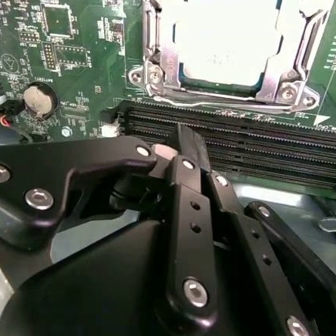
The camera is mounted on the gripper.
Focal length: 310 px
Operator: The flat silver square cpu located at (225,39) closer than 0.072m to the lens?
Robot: no
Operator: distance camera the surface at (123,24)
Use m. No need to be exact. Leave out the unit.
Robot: 0.16
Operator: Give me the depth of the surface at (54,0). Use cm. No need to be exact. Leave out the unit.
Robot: 16
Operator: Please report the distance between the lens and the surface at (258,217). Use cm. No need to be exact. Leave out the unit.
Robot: 12
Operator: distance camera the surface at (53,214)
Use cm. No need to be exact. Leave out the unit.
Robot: 7
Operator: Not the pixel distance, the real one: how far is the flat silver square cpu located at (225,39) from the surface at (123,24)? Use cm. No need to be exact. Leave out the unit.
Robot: 5
